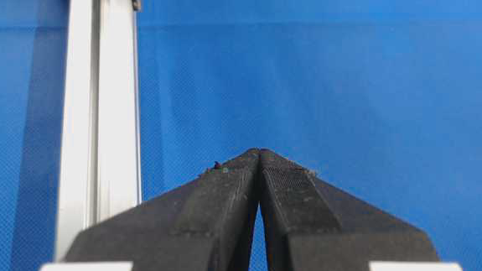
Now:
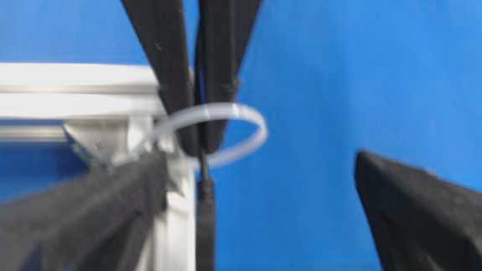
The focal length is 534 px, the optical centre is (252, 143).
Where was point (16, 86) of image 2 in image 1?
out of view
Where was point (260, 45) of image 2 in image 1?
out of view
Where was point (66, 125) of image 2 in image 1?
out of view
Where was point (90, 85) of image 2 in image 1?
out of view
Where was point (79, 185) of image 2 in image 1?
on the gripper
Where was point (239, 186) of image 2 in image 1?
out of view
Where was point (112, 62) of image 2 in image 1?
out of view
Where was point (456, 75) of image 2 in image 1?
out of view
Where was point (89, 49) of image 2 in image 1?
out of view
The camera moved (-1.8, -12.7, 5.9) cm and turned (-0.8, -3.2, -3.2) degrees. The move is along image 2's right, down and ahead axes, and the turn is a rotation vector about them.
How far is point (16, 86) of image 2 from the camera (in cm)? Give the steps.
Match in image 1: out of view, so can't triangulate
Depth ~ 24.6 cm
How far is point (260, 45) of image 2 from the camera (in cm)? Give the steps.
Match in image 1: out of view, so can't triangulate
Depth ~ 31.7 cm
